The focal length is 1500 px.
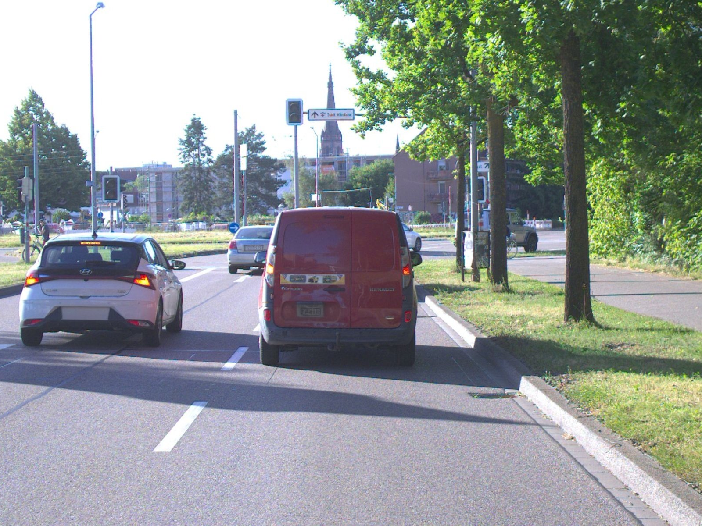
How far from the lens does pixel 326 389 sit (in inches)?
577

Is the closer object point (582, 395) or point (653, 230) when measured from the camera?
point (582, 395)

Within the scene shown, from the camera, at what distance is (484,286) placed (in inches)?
1307

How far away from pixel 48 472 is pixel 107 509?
1382mm

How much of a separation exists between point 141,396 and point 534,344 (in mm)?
6044

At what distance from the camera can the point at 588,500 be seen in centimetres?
877

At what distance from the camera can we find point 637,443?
992 cm

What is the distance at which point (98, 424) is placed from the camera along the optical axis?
1189cm

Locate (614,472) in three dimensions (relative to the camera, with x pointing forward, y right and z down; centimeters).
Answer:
(973, 170, 135)

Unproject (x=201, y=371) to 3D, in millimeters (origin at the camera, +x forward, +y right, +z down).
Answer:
(16232, -1618, 1159)

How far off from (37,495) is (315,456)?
2.25m

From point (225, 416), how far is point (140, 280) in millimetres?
5989

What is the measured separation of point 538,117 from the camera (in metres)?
32.6

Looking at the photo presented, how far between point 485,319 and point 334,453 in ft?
42.1

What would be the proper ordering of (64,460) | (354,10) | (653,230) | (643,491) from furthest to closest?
(653,230)
(354,10)
(64,460)
(643,491)

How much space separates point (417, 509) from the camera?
8464 mm

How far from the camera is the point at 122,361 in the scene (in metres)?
17.4

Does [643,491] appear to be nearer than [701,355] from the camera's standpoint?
Yes

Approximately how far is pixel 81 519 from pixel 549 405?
604 centimetres

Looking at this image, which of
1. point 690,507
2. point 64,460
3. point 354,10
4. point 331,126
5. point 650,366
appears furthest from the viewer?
point 331,126

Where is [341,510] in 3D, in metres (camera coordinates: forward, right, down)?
(8.33, -0.05, 1.36)

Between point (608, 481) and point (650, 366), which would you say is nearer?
point (608, 481)

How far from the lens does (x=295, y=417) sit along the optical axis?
1244cm
